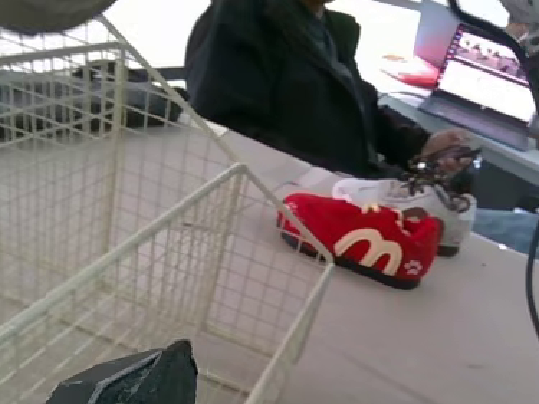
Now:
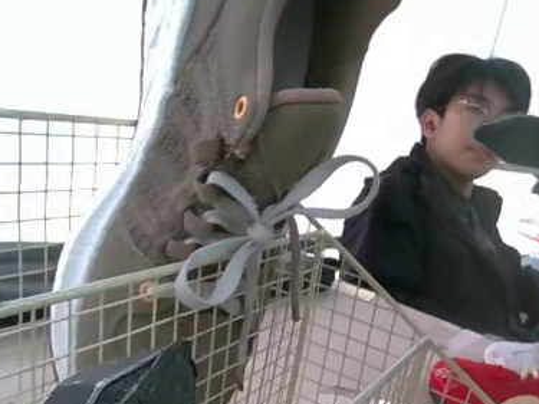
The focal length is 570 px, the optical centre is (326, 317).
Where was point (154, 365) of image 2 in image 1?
on the gripper
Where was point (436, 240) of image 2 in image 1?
[290, 69]
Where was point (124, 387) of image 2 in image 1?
on the gripper
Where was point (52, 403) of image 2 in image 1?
on the gripper
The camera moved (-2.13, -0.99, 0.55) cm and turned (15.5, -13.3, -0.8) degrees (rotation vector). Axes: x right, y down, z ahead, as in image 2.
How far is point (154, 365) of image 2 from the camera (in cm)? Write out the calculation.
In image 1: it moves with the camera, so can't triangulate
Depth ≈ 8.2 cm
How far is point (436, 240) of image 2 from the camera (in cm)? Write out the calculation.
In image 1: (290, 69)
Lens distortion: small
Without the rotation = (290, 69) rotated by (-15.5, 13.3, 0.8) degrees = (424, 236)
Disparity in x = 424 − 436 = -12 px
Pixels from centre = 424 − 326 = 98 px
Depth = (focal length × move right − pixels from centre × move ahead) ÷ disparity = (570 × (-2.13) − 98 × 0.55) ÷ (-12) = (-1214.1 − 53.9) ÷ (-12) = -1268 ÷ (-12) = 105.7 cm
